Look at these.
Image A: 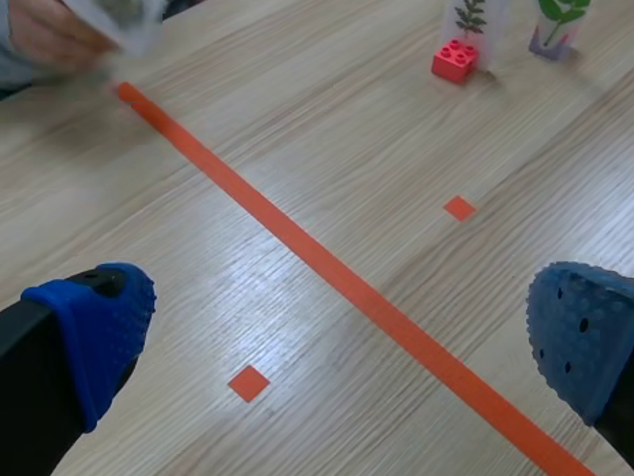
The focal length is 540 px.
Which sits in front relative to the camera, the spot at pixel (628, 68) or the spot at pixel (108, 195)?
The spot at pixel (108, 195)
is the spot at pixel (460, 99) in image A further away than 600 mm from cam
No
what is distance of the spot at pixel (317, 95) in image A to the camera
516 mm
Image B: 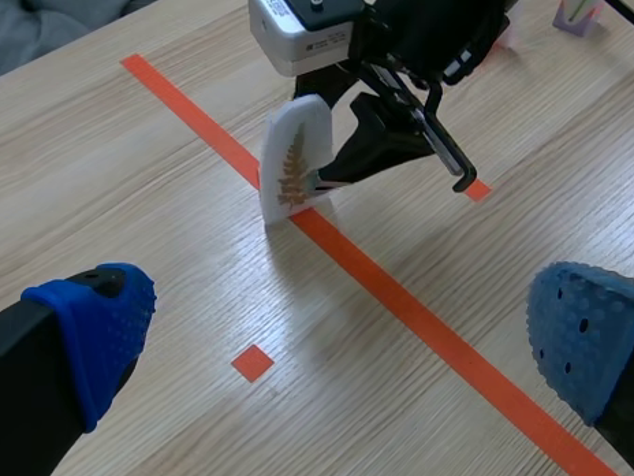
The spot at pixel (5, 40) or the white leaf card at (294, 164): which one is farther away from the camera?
The spot at pixel (5, 40)
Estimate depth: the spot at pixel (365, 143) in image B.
312 mm
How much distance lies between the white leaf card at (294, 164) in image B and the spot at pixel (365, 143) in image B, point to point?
58 mm
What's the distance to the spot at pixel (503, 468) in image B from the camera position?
304 mm
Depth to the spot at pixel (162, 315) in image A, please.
381 mm
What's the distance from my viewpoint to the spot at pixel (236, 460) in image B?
311 mm
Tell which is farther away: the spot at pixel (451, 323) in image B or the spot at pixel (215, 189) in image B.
The spot at pixel (215, 189) in image B
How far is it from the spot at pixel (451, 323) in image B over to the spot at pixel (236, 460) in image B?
163 mm
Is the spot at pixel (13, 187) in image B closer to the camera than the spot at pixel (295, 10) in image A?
Yes
